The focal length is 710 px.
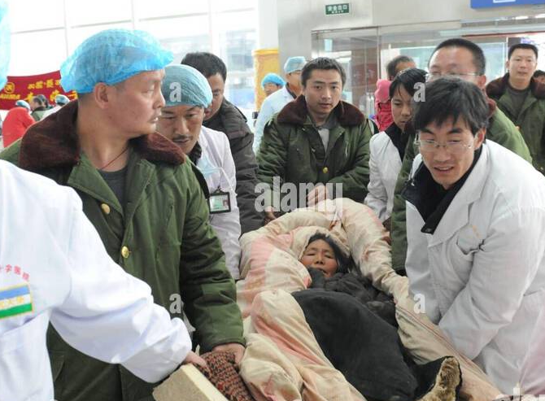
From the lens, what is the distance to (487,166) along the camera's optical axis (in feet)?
7.89

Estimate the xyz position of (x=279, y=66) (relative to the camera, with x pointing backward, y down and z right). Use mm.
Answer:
(-10067, -1881, 104)

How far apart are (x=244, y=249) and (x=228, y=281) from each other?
1.64 meters

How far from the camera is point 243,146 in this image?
13.0ft

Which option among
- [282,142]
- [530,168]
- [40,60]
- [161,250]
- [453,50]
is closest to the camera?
[161,250]

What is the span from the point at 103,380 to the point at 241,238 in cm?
197

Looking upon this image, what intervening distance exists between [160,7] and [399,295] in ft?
33.9

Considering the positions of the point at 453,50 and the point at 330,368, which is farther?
the point at 453,50

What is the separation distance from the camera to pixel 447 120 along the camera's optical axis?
2.28m

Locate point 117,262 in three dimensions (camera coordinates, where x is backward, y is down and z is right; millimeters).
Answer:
(-1753, 154, -381)

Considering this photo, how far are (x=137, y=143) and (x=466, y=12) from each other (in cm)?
773

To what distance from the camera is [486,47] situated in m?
8.99

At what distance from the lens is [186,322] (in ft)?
7.55

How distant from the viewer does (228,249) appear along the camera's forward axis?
3.24 m

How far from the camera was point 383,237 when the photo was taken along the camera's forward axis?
3.56m

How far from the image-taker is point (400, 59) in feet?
17.9

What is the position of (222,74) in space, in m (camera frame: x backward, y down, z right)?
(-4.15, -0.73, -0.29)

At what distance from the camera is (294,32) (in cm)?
1006

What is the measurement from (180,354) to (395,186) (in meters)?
2.17

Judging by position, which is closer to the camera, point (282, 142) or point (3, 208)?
point (3, 208)

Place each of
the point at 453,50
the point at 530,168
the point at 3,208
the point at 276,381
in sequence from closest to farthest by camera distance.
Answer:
the point at 3,208, the point at 276,381, the point at 530,168, the point at 453,50

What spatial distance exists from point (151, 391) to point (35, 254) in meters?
0.81

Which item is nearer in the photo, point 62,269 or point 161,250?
point 62,269
